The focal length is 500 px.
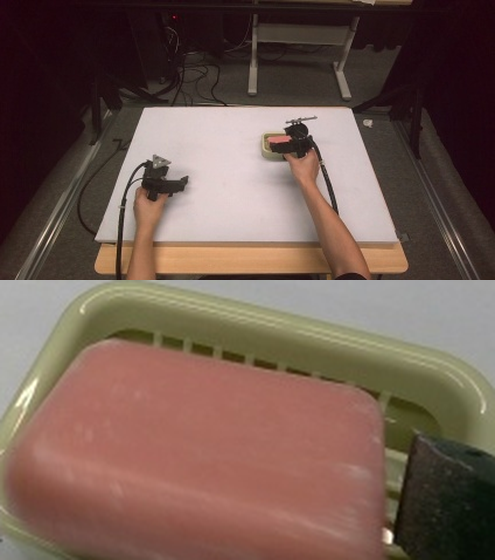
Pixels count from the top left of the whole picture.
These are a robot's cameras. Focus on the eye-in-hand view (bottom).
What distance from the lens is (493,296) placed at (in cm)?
19.3

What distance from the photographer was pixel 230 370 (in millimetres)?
120

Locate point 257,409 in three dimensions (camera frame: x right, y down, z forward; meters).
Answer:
(0.002, -0.002, 0.115)

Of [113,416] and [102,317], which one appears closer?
[113,416]

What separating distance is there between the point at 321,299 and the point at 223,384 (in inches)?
3.42

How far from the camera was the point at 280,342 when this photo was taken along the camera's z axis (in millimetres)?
147

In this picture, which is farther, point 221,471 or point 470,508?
point 221,471

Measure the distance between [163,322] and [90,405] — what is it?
48 millimetres

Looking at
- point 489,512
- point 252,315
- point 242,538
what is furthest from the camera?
point 252,315

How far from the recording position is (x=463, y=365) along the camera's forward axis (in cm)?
13.9

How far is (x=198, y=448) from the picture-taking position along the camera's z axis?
0.362 ft

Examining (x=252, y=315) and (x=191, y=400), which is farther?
(x=252, y=315)

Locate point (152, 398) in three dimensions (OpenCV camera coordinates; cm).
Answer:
(-2.3, -0.5, 11.6)

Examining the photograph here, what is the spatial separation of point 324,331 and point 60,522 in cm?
8.7

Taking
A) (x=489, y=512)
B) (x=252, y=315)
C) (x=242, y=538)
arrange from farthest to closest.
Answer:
1. (x=252, y=315)
2. (x=242, y=538)
3. (x=489, y=512)

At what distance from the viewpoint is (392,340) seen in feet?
0.471

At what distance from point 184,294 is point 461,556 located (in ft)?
0.331

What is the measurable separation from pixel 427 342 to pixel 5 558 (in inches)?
6.11

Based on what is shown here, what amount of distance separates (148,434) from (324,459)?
1.53 inches

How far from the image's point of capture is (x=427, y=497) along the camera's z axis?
0.314ft

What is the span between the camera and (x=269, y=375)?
0.120m

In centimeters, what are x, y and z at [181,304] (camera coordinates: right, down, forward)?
(-2.0, -3.4, 14.8)

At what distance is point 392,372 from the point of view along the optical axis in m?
0.144
